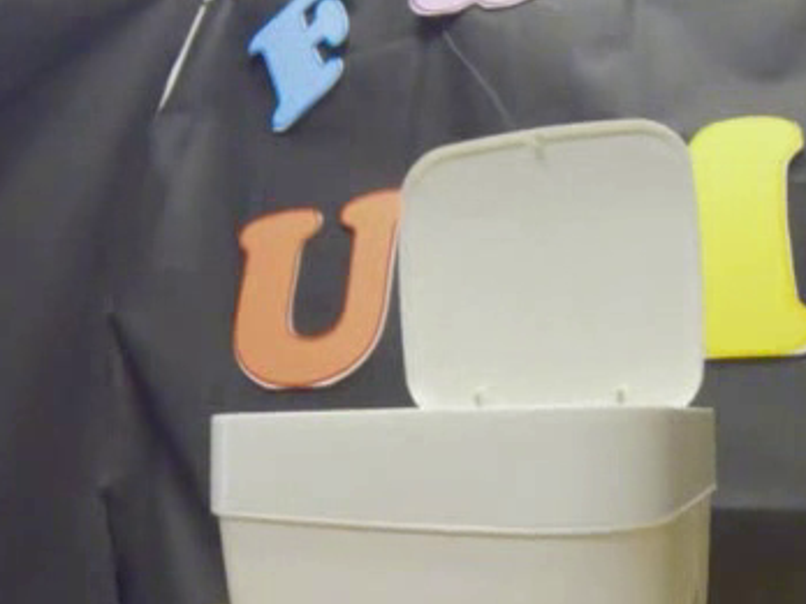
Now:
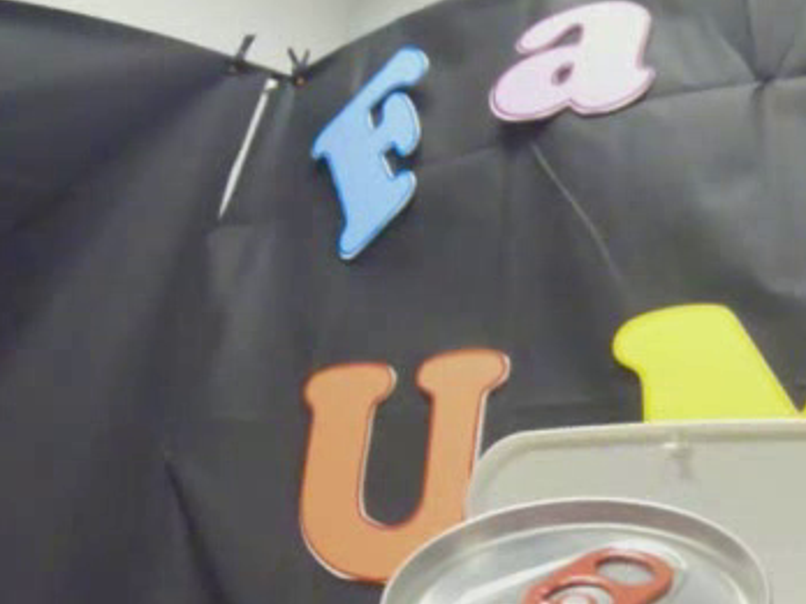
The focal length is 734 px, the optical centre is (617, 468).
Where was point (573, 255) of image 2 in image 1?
[474, 115]
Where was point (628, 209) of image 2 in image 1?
[523, 78]
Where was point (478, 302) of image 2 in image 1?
[393, 155]
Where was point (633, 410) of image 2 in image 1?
hidden
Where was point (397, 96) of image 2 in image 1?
out of view
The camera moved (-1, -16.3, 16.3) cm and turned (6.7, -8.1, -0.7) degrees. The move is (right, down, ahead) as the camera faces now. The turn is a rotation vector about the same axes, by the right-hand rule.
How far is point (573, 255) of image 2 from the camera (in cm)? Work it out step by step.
In image 1: (474, 115)
Lens distortion: too large to triangulate
Depth by eye ≈ 77.1 cm
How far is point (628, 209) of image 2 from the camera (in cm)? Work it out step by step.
In image 1: (523, 78)
Lens distortion: too large to triangulate
Depth by eye ≈ 74.3 cm
